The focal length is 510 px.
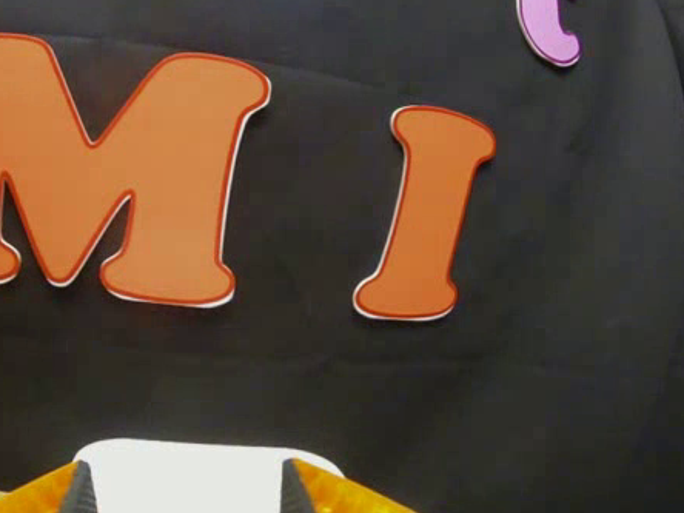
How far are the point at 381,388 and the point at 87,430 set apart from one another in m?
0.355

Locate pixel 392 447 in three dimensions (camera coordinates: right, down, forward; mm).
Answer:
(85, 292, 642)

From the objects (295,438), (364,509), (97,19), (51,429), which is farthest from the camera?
(295,438)

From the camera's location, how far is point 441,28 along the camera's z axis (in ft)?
1.706

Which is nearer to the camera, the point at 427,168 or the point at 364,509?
the point at 364,509

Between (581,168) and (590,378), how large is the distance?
13.30 inches

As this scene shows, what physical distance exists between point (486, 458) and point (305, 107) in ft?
2.008

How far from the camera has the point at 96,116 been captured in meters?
0.389

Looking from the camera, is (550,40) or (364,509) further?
(550,40)

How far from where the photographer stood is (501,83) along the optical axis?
1.861ft

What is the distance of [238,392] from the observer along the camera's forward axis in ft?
1.719

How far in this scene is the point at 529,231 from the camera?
629mm

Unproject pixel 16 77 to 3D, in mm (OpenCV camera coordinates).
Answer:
(-278, -189, 348)

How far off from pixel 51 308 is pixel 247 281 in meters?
0.199

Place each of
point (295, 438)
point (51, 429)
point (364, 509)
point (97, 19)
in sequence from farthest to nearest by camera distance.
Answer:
point (295, 438), point (51, 429), point (97, 19), point (364, 509)

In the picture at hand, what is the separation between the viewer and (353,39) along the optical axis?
18.84 inches

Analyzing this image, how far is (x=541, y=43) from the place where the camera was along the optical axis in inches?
23.22

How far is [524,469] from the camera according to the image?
2.220 ft

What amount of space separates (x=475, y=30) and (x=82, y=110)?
46.3cm

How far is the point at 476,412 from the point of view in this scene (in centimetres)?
67.6

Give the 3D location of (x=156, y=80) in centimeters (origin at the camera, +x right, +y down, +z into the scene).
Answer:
(-15.9, -18.4, 40.3)

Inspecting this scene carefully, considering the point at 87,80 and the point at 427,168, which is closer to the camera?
the point at 87,80

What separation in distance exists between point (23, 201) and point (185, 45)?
0.743 ft
